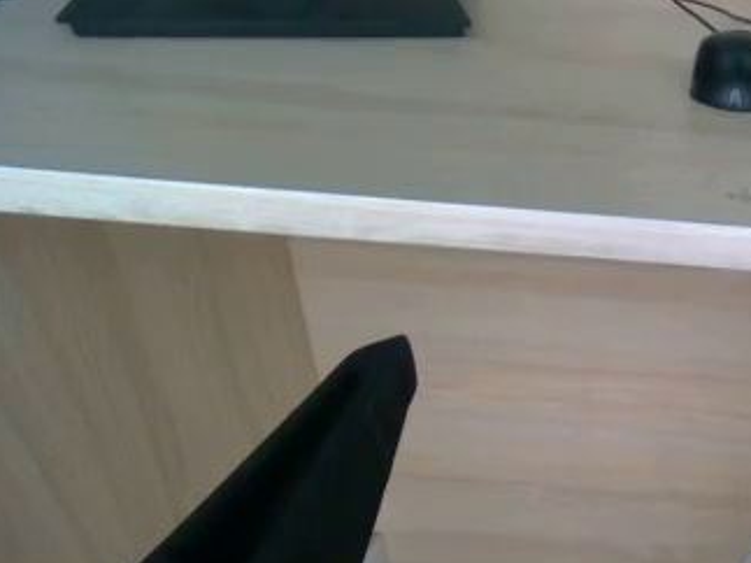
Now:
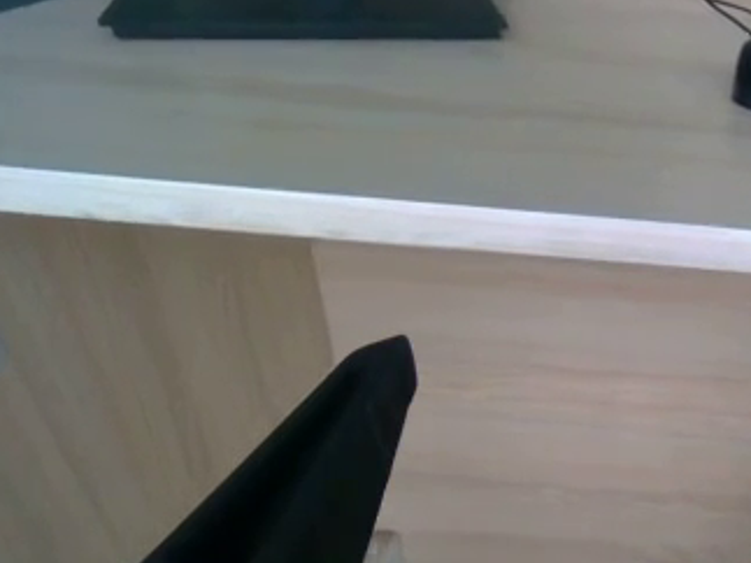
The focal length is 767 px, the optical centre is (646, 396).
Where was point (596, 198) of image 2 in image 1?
[543, 193]
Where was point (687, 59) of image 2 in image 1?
[647, 56]
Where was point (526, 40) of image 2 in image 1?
[493, 38]
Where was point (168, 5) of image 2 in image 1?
[131, 4]
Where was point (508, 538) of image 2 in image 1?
[491, 537]
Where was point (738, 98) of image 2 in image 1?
[696, 94]
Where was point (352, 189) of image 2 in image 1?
[300, 184]
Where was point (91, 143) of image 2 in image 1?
[43, 139]
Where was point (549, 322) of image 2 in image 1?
[528, 320]
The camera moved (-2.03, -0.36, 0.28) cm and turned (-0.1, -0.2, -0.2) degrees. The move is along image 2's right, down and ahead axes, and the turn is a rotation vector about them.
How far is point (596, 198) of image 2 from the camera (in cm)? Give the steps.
In image 1: (543, 193)
Lens distortion: small
With the camera's turn undone = (543, 193) rotated by (0.1, 0.2, 0.2) degrees = (546, 191)
Parallax in x = 546 - 596 = -50 px
Pixels from centre = 546 - 646 = -100 px
Depth = (focal length * move right - pixels from centre * move ahead) / parallax = (767 * (-2.03) - (-100) * 0.28) / (-50) = (-1557.01 - (-28)) / (-50) = -1529.01 / (-50) = 30.6 cm
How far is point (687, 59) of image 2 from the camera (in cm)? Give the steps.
In image 1: (647, 56)
Lens distortion: small
With the camera's turn undone = (647, 56) rotated by (0.1, 0.2, 0.2) degrees = (651, 54)
Parallax in x = 651 - 687 = -36 px
Pixels from centre = 651 - 646 = 5 px
Depth = (focal length * move right - pixels from centre * move ahead) / parallax = (767 * (-2.03) - 5 * 0.28) / (-36) = (-1557.01 - 1.4) / (-36) = -1558.41 / (-36) = 43.3 cm
